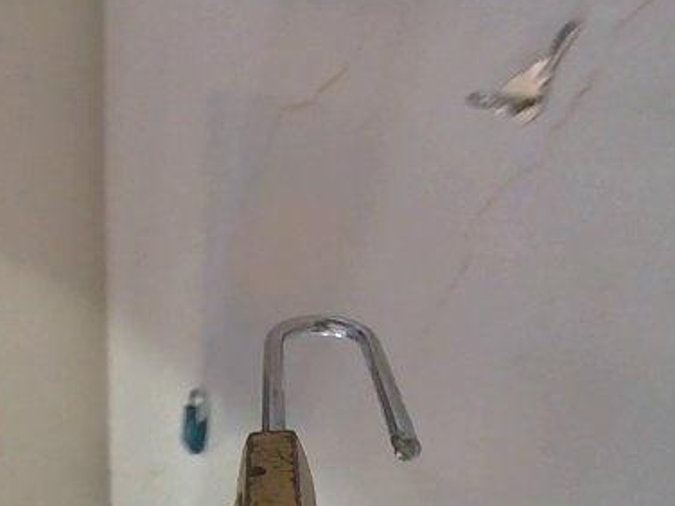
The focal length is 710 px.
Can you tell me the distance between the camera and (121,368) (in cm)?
66.2

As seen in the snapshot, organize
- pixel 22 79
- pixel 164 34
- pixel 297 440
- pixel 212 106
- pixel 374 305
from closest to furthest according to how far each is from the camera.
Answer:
pixel 297 440, pixel 374 305, pixel 212 106, pixel 164 34, pixel 22 79

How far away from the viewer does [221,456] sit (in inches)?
16.74

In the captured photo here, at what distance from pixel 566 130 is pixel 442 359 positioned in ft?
0.28

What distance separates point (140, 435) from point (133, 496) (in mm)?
71

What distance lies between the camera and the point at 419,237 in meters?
0.25

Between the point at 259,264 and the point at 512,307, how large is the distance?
0.19m

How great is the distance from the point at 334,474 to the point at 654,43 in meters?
0.21

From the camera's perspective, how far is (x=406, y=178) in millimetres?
260

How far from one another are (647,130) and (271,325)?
222 mm

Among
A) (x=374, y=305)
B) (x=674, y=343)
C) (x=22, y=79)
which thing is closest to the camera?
(x=674, y=343)

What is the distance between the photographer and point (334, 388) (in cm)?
30.4

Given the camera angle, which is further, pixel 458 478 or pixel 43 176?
pixel 43 176

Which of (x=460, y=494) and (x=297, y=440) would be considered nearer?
(x=297, y=440)

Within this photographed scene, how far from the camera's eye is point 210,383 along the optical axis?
44.1cm

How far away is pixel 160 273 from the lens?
536 mm

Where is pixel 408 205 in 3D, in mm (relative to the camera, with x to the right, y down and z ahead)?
(25, -16, 258)

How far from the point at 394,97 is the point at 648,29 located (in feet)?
0.34

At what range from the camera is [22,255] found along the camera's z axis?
0.71 meters

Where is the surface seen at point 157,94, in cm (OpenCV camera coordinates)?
(-13.7, -12.0, 53.8)

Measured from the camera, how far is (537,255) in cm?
20.5

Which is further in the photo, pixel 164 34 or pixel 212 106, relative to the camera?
pixel 164 34

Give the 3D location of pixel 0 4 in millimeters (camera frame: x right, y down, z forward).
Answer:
(-329, -243, 684)
